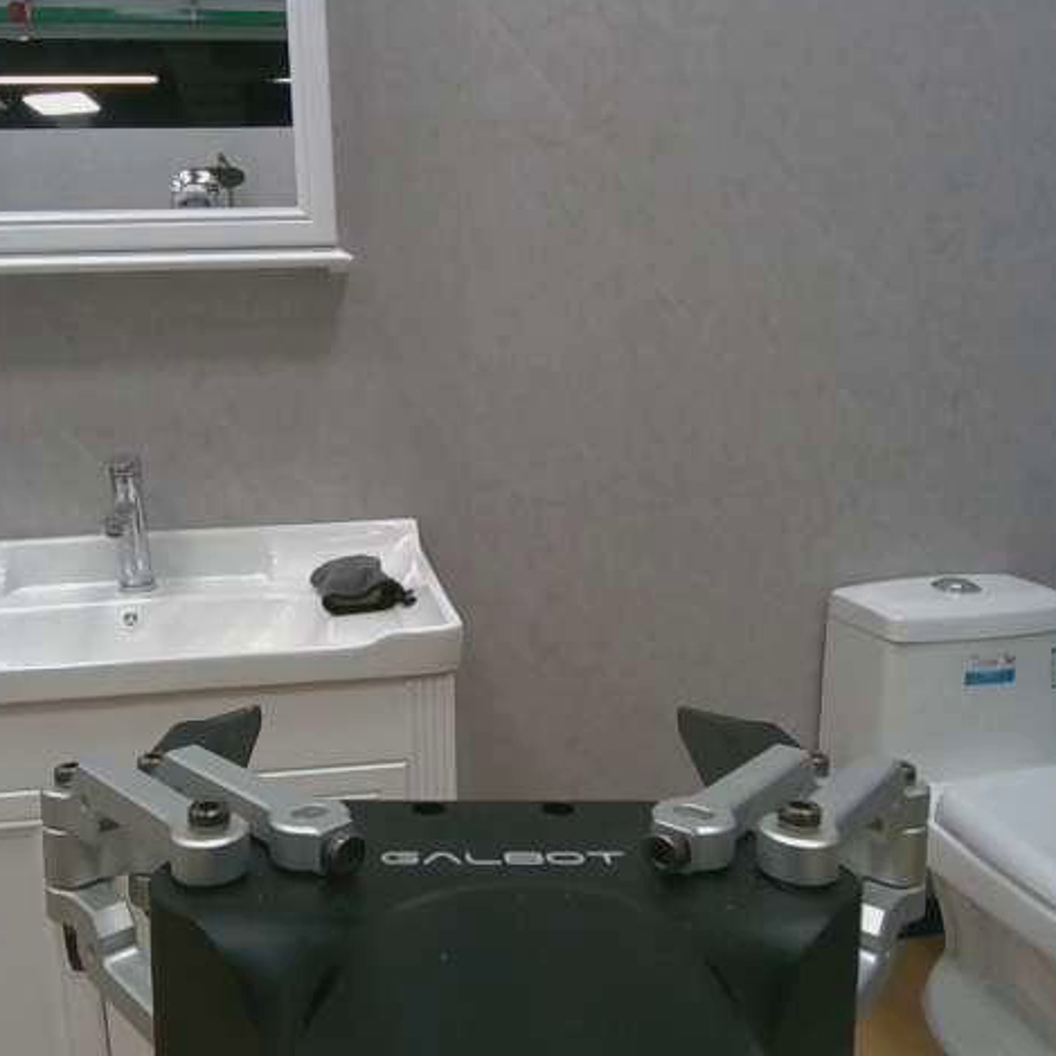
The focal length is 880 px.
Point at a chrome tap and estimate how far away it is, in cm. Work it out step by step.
Position in the image: (127, 525)
Opposite edges: (117, 455), (133, 590)
Size in pixels = √((133 - 117)² + (590 - 455)²) = 136 px
True size ≈ 19.1 cm
Distance = focal length × true size / size in pixels = 880 × 19.1 / 136 = 123.6 cm
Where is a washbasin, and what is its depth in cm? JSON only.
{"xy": [5, 622], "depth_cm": 117.4}
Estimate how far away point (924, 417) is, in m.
1.42
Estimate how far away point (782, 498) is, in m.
1.41
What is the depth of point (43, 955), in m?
0.91
